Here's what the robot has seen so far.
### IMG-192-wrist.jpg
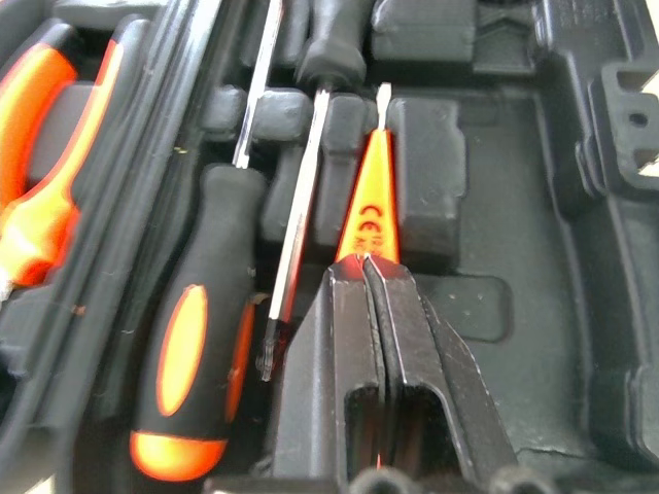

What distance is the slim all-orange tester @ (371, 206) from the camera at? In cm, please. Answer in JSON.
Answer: {"value_cm": 11}
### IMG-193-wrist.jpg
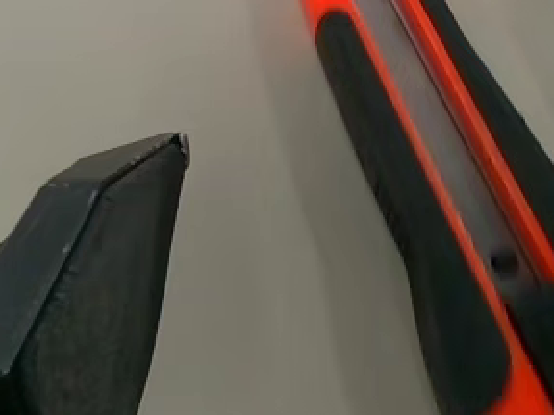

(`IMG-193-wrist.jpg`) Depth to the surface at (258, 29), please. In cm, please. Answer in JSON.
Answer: {"value_cm": 17}
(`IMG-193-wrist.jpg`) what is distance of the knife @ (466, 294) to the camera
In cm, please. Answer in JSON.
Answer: {"value_cm": 13}
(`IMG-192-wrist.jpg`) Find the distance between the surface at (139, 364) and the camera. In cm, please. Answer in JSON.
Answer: {"value_cm": 10}
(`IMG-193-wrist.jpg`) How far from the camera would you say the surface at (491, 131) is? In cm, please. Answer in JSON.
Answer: {"value_cm": 14}
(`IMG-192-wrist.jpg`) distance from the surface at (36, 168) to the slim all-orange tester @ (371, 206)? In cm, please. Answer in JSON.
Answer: {"value_cm": 10}
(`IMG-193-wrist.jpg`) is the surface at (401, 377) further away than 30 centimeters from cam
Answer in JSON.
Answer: {"value": false}
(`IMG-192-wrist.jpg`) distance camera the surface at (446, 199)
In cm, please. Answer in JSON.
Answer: {"value_cm": 11}
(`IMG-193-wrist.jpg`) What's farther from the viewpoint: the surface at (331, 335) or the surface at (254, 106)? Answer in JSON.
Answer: {"value": "surface at (254, 106)"}
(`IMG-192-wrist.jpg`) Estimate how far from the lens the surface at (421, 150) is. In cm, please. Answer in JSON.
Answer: {"value_cm": 11}
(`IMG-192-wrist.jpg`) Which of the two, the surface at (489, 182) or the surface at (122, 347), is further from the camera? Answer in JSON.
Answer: {"value": "surface at (489, 182)"}
